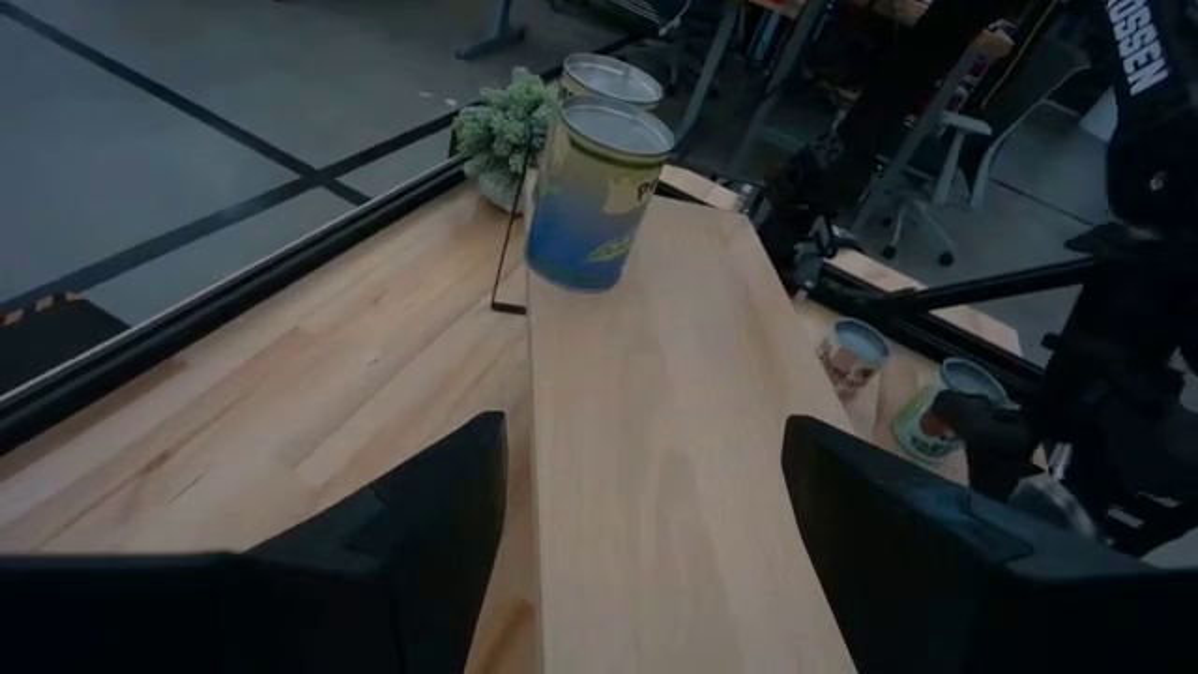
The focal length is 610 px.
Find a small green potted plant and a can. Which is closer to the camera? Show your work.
Small green potted plant: at (500, 124), depth ≈ 60.8 cm
Can: at (609, 146), depth ≈ 32.4 cm
Comparison: 32.4 < 60.8
Closer to the camera: can
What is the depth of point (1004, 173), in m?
3.996
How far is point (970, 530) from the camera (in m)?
0.065
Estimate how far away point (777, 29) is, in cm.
339.1
